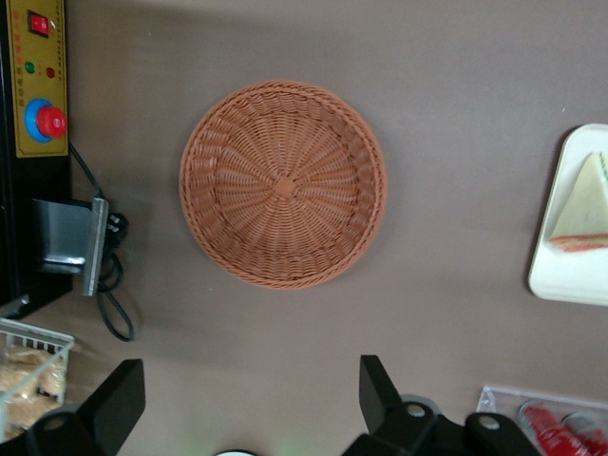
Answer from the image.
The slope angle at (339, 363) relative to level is 0 degrees.
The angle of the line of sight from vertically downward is 14 degrees.
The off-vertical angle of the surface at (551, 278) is 89 degrees.
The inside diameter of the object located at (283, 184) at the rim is 276 mm.
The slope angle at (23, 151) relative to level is 90 degrees.
